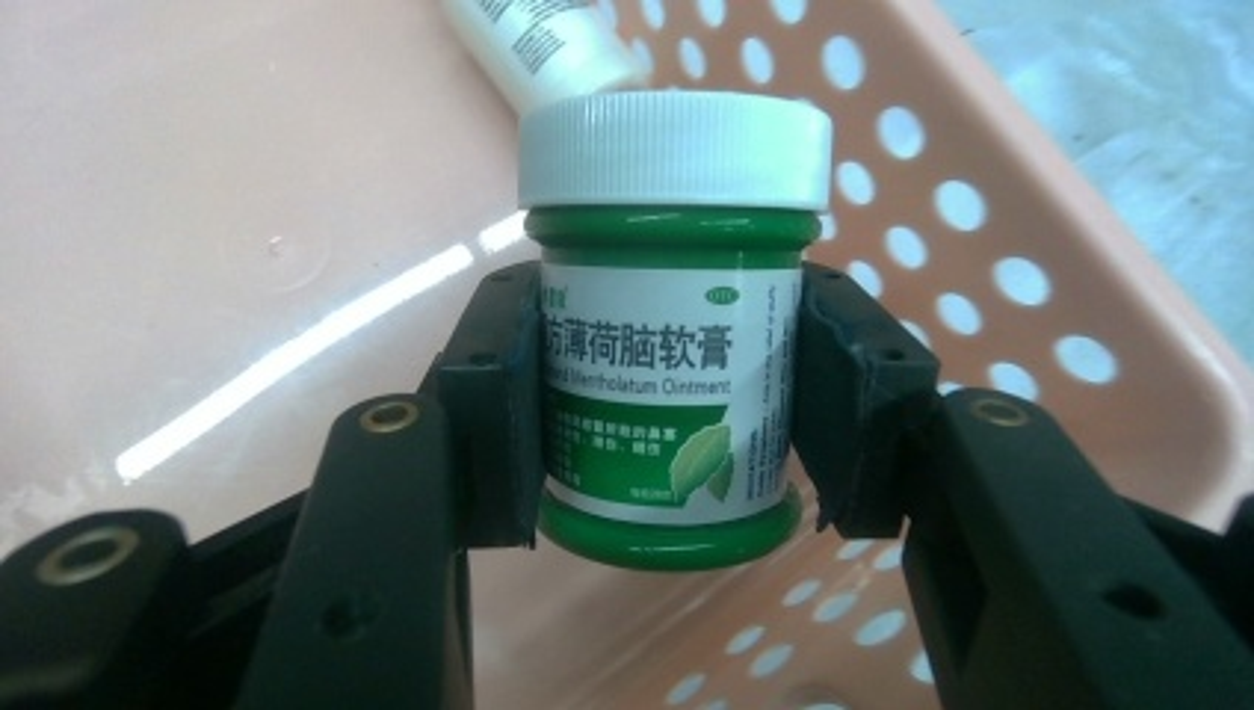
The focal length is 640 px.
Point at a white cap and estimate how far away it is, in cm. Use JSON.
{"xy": [675, 146], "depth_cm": 8.1}
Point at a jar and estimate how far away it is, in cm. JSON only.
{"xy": [672, 323], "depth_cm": 8.7}
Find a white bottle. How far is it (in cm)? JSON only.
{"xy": [539, 51], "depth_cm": 14.3}
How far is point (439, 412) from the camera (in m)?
0.077
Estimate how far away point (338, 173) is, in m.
0.162
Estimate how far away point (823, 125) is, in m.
0.092
